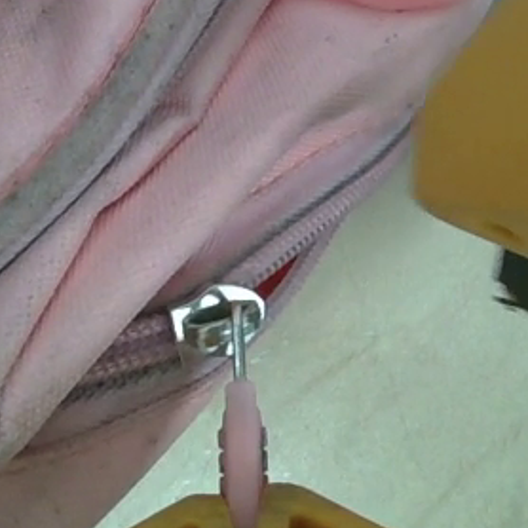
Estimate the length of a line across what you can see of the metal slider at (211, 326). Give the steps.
True size ~ 1.3 cm
Endpoints: (202, 356), (226, 285)
Size in pixels = sqrt((226 - 202)**2 + (356 - 285)**2) = 75 px
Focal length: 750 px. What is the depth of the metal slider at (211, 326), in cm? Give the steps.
Distance from the camera = focal length * true size / size in pixels = 750 * 1.3 / 75 = 13.0 cm
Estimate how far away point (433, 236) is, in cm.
20.6
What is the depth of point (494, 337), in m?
0.213
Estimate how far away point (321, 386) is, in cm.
18.1
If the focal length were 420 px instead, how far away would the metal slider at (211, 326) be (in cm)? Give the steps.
Distance from the camera = focal length * true size / size in pixels = 420 * 1.3 / 75 = 7.3 cm
